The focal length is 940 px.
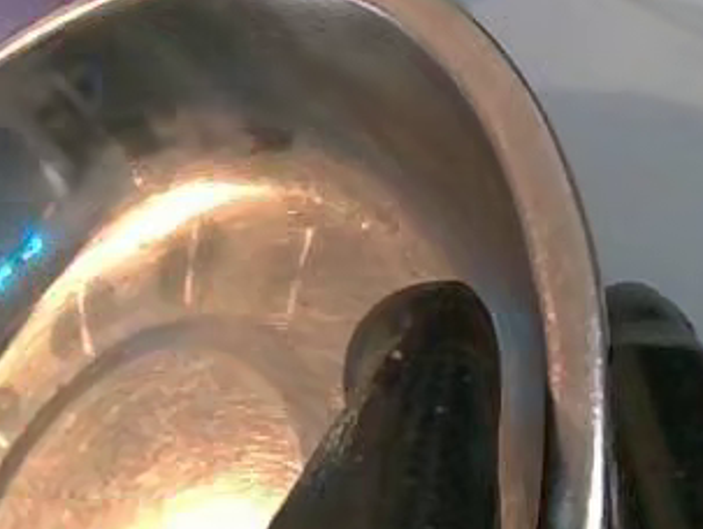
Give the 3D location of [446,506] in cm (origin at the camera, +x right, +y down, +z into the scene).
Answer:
(0.7, 1.7, 6.4)

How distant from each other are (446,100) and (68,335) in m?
0.099

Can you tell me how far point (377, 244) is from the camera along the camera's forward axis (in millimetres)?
139

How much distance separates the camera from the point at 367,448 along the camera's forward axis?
69 mm

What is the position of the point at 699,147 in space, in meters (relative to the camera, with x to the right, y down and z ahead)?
(0.052, -0.018, 0.136)

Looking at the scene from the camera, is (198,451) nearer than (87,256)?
Yes

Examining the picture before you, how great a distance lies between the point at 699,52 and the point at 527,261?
84 mm

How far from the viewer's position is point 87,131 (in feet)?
0.550

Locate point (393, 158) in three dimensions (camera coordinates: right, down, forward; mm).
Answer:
(6, -15, 132)

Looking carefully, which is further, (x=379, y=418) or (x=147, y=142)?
(x=147, y=142)

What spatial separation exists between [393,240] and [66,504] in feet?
0.223

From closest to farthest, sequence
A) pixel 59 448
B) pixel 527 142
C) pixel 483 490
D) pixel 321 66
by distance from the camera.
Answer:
pixel 483 490 < pixel 527 142 < pixel 321 66 < pixel 59 448

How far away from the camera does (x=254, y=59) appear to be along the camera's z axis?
0.141m

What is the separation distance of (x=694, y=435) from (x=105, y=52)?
0.393ft

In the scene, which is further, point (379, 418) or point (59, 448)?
point (59, 448)

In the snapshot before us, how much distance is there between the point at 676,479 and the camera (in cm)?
6.2

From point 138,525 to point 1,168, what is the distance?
7.0 cm

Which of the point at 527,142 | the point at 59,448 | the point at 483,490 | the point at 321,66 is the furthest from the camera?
the point at 59,448

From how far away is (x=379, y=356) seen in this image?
81 mm

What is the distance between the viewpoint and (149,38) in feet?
0.495

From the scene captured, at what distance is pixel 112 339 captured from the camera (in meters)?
0.168

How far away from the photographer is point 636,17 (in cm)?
16.1

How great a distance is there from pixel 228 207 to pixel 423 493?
0.344ft
